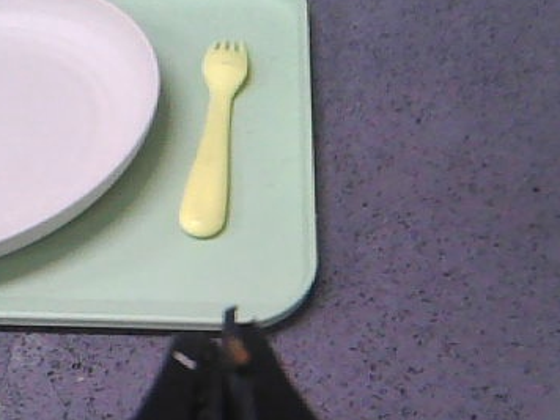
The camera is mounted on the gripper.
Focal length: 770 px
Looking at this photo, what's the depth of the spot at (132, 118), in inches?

approx. 15.6 inches

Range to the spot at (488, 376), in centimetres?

approx. 32.1 centimetres

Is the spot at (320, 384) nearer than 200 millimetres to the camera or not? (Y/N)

N

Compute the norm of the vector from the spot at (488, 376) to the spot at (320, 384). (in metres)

approx. 0.066 metres

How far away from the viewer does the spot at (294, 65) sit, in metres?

approx. 0.456 metres

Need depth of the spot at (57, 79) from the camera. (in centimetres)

approx. 43.8 centimetres

